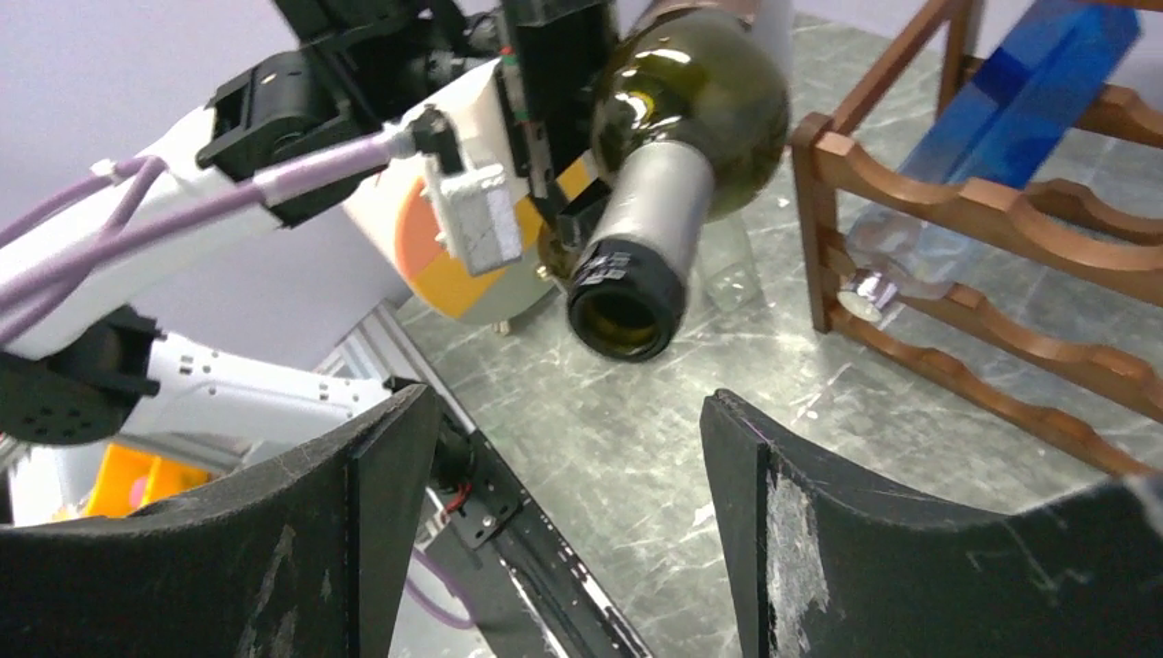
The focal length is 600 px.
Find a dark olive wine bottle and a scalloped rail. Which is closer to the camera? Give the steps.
Dark olive wine bottle: pixel (689, 137), depth ≈ 18.7 cm
Scalloped rail: pixel (979, 209), depth ≈ 32.8 cm
Depths: 18.7 < 32.8
Closer: dark olive wine bottle
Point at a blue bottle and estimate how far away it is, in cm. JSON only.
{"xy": [1003, 124], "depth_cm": 41.3}
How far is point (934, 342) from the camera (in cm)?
55.4
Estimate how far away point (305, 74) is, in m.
0.299
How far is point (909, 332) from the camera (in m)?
0.567
